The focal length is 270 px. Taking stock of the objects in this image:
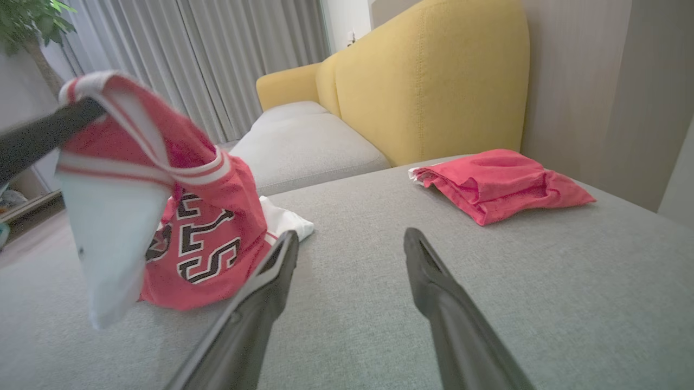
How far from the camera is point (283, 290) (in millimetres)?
88

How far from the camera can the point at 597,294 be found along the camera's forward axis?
204 mm

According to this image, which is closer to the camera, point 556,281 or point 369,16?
point 556,281

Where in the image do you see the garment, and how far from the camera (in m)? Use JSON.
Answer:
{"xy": [206, 227], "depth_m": 0.233}

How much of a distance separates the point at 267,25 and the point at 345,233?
3659 millimetres

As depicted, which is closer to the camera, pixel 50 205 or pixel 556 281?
pixel 556 281

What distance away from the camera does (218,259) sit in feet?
0.787

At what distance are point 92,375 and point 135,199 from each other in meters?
0.159

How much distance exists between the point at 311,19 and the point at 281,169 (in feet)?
10.726

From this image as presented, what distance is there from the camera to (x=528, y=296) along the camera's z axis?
212 millimetres

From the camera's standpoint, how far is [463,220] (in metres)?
0.305

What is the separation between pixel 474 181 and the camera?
29.2 cm

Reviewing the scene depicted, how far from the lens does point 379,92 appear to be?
2.582 ft

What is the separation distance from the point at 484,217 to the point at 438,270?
0.768 feet

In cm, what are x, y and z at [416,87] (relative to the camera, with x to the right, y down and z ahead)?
(15.4, -29.0, 59.6)

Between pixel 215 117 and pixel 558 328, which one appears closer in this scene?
pixel 558 328

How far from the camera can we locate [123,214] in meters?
0.172

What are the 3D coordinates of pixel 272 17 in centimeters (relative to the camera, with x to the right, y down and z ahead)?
(-86.7, -230.8, 302.8)
